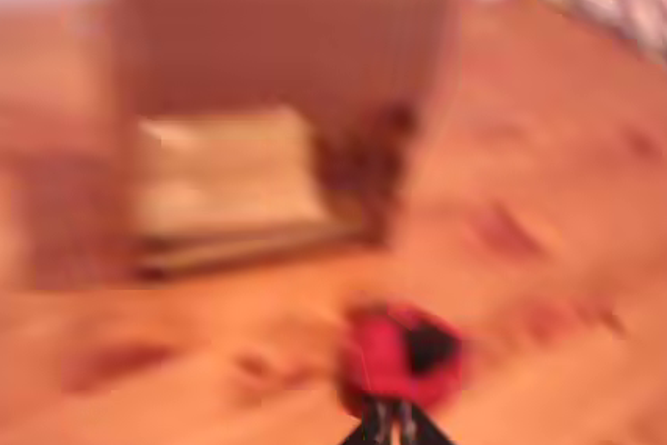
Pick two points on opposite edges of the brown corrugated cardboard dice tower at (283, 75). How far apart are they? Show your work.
Physical span: about 15.7 cm
Edges: (117, 83), (435, 69)
Span in pixels = sqrt((435 - 117)^2 + (83 - 69)^2) = 318 px
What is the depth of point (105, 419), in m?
0.331
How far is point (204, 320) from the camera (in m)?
0.385
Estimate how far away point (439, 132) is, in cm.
57.5
